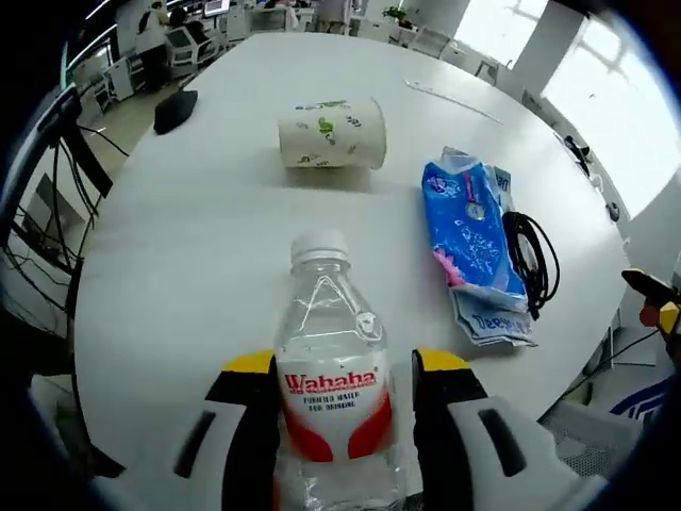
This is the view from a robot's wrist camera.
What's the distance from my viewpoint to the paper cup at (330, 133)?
Approximately 148 mm.
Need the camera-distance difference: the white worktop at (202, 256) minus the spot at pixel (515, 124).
Approximately -322 mm.
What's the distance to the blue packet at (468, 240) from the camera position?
Approximately 160 mm.
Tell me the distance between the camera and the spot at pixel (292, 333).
Approximately 90 mm.
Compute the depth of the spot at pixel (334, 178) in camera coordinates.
Approximately 193 mm.
